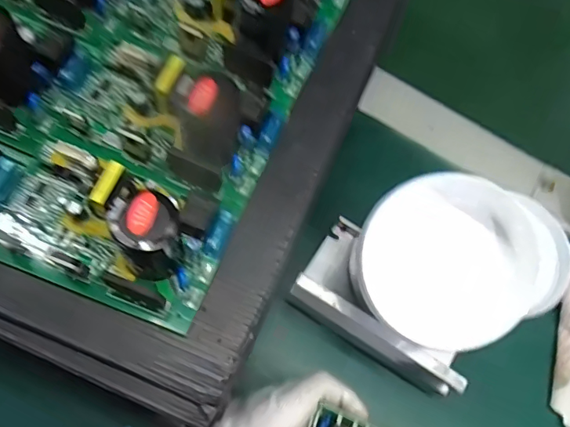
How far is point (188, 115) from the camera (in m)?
0.23
